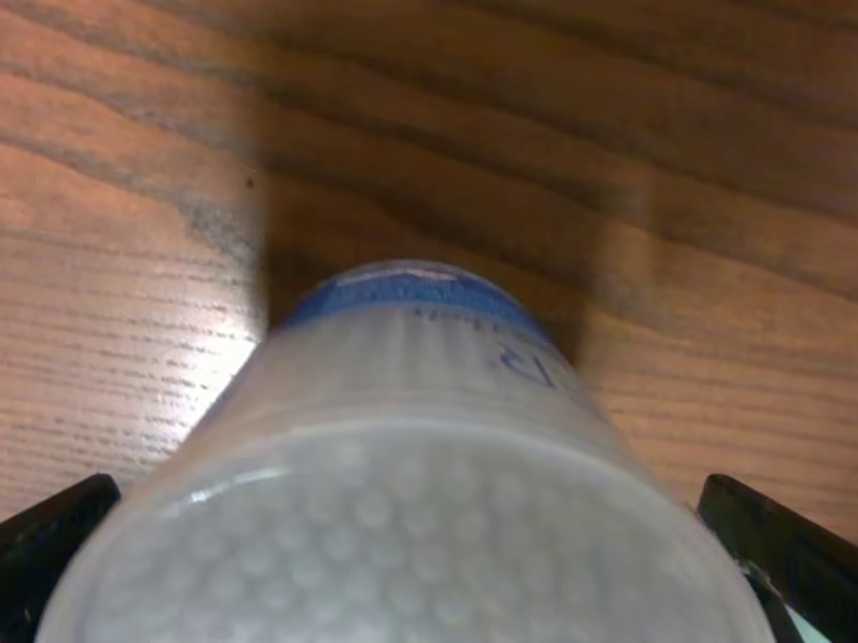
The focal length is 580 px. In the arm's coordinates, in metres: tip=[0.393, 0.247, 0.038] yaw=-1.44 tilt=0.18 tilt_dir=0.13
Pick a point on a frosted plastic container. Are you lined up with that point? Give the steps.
Frosted plastic container: at (404, 497)
Spot straight below the gripper: (402, 414)
Offset right in the image ~ 0.000 m
Offset up in the image ~ 0.026 m, ignoring height (the point only appears below the landing spot because of the viewpoint)
Image right, in the arm's axes = (cos(yaw), sin(yaw)) = (cos(-1.44), sin(-1.44)) = (0.130, -0.991)
Image up, in the arm's axes = (-sin(yaw), cos(yaw)) = (0.991, 0.130)
Move = offset right * image right + offset up * image up = 0.000 * (0.130, -0.991) + 0.026 * (0.991, 0.130) = (0.026, 0.003) m
Goal = tip + move = (0.393, 0.247) + (0.026, 0.003) = (0.419, 0.250) m
Distance to move = sqrt(0.026**2 + 0.003**2) = 0.026 m
Lined up (within 0.02 m)? 0.026 >= 0.02, so no
